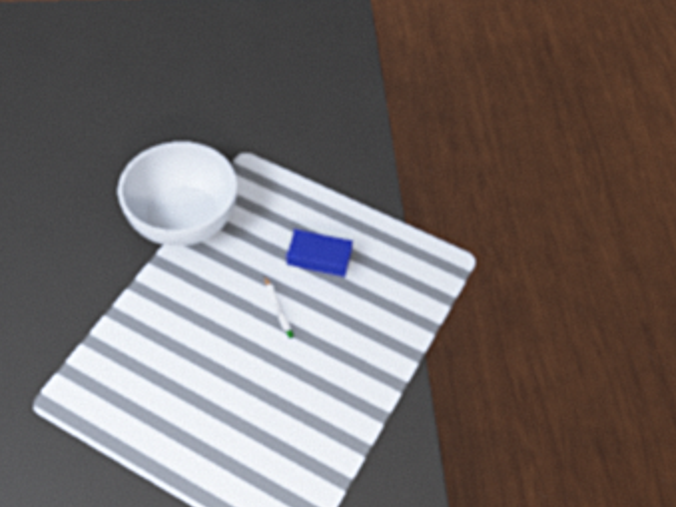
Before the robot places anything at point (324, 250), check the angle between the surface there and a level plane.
1°
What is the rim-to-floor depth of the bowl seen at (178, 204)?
5.7 cm
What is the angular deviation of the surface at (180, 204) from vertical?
90°
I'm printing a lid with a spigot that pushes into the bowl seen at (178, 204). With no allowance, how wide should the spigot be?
14.3 cm
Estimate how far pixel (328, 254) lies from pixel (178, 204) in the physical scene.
22.3 cm
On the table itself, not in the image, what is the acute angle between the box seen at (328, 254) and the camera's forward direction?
82°
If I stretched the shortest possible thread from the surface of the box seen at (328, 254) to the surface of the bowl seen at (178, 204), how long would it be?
8.4 cm
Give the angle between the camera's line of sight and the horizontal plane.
55°
